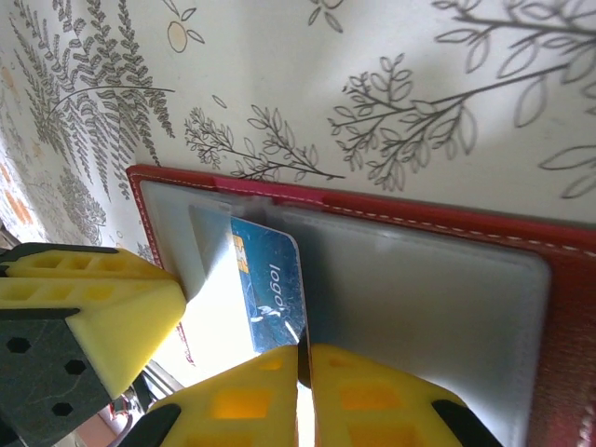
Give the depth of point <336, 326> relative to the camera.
~9.7 cm

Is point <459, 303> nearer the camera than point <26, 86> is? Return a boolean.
true

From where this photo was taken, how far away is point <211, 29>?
~8.9 cm

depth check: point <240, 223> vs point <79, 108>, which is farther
point <79, 108>

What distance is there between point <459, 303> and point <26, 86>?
~23.8 cm

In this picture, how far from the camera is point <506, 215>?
~6.2 cm

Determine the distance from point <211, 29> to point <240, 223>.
~4.9 cm

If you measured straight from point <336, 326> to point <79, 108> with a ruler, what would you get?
~14.9 cm

